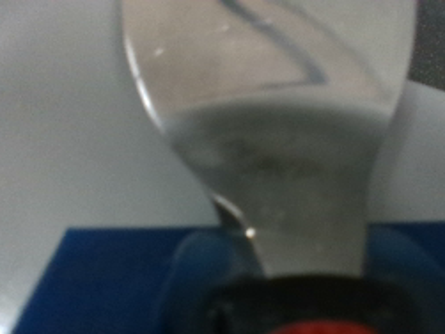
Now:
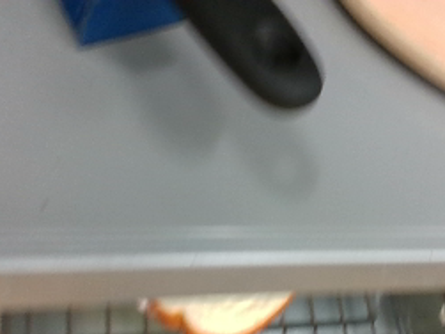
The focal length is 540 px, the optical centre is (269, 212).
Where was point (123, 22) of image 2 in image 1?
out of view
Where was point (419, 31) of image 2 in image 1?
out of view
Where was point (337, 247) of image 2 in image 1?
out of view
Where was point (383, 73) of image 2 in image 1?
out of view
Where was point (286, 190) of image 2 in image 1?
out of view
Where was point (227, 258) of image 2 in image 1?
out of view
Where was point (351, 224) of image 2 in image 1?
out of view
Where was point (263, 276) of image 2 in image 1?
out of view
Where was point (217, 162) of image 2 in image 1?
out of view
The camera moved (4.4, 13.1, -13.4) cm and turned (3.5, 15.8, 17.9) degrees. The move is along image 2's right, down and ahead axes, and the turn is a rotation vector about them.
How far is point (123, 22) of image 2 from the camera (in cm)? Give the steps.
In image 1: out of view, so can't triangulate
Depth by eye ≈ 18.7 cm
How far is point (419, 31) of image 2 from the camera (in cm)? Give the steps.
In image 1: out of view, so can't triangulate
Depth by eye ≈ 22.6 cm
